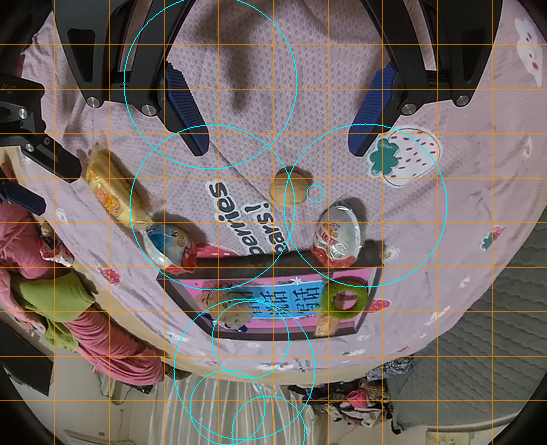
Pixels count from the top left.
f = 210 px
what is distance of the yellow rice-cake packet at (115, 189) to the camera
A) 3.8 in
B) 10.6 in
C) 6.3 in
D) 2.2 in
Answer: C) 6.3 in
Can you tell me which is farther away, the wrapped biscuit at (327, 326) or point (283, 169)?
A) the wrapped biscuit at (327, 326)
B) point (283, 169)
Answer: A) the wrapped biscuit at (327, 326)
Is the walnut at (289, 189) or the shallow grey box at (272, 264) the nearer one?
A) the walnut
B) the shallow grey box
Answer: A) the walnut
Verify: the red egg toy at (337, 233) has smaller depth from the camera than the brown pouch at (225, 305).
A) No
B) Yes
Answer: B) Yes
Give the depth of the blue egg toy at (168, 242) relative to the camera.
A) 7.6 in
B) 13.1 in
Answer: A) 7.6 in
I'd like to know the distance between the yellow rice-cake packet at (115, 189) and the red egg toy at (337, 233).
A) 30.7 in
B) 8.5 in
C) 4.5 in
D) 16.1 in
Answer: B) 8.5 in
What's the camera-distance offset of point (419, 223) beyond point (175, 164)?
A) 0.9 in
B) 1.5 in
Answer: B) 1.5 in
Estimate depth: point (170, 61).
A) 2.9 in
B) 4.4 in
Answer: B) 4.4 in
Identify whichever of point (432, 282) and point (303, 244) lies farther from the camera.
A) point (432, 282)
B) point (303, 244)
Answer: A) point (432, 282)
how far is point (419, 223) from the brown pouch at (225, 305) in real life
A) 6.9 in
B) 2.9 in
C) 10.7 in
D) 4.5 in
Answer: C) 10.7 in
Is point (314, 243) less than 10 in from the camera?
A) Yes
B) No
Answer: A) Yes
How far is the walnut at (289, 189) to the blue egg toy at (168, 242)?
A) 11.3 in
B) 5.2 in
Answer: B) 5.2 in
